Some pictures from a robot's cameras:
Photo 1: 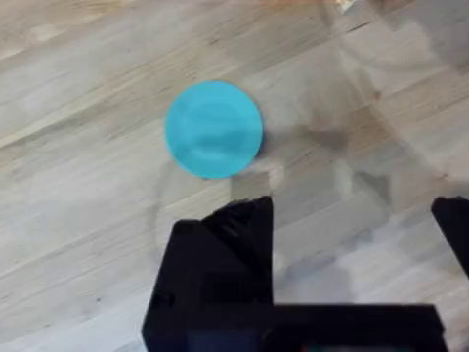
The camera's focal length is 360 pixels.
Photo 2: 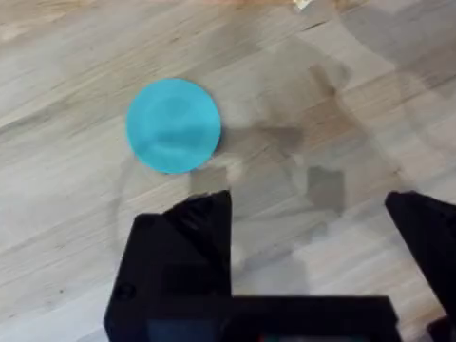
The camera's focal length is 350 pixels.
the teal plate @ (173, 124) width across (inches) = 4.5
